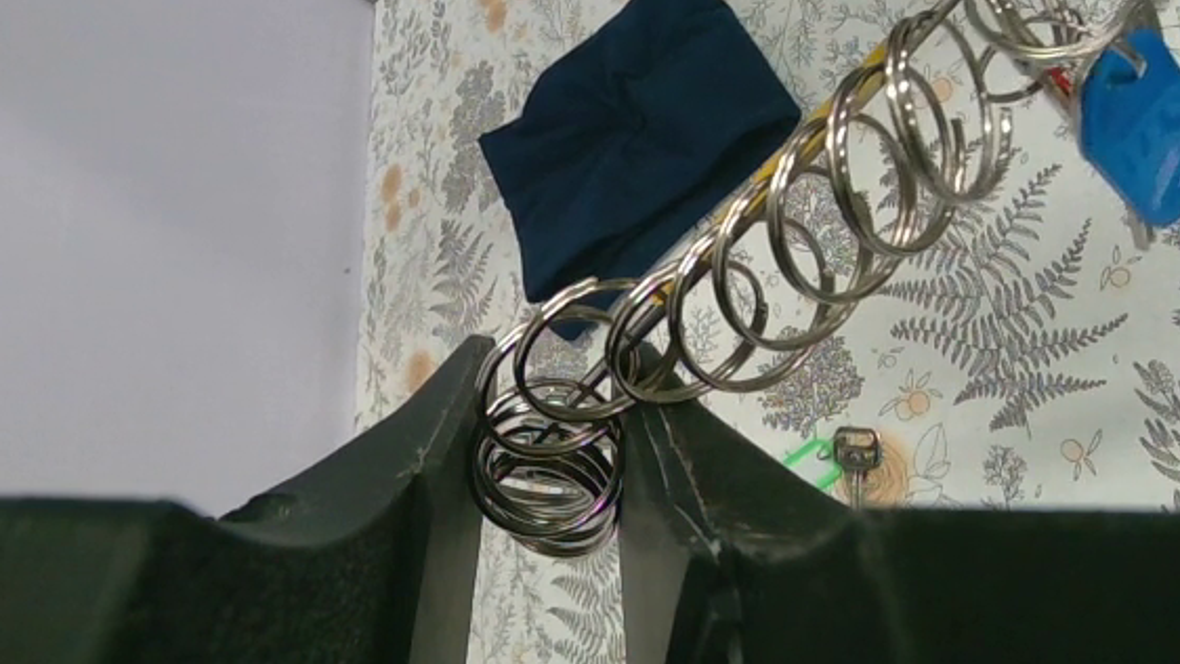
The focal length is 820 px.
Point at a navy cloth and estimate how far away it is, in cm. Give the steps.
Position in the image: (641, 129)
Edges: (519, 239), (746, 36)
Size in the image = sqrt((746 - 519)**2 + (239 - 36)**2) = 305 px
Real size ~ 20.9 cm
Depth = focal length * real size / size in the image = 820 * 20.9 / 305 = 56.2 cm
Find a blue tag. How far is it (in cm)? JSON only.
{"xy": [1145, 129], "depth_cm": 14.4}
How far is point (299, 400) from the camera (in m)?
0.782
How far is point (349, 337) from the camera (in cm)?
83.4
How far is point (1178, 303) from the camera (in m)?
0.313
